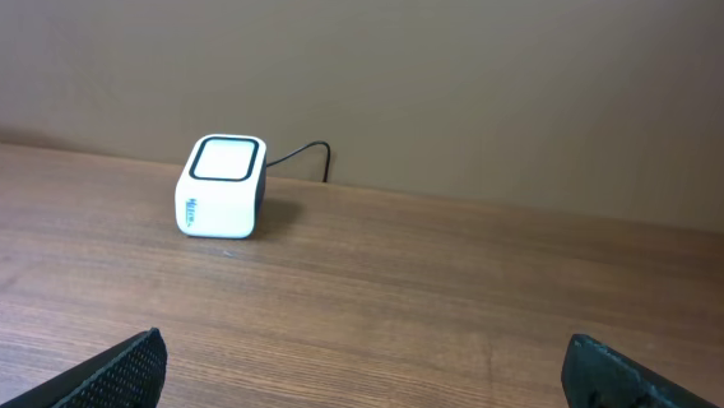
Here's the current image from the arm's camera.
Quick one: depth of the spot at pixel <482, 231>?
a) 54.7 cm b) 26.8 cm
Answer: a
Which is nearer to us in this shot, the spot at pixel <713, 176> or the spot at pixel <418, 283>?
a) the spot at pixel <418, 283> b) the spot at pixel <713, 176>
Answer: a
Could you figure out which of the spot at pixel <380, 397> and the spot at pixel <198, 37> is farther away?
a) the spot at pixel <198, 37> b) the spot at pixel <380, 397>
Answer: a
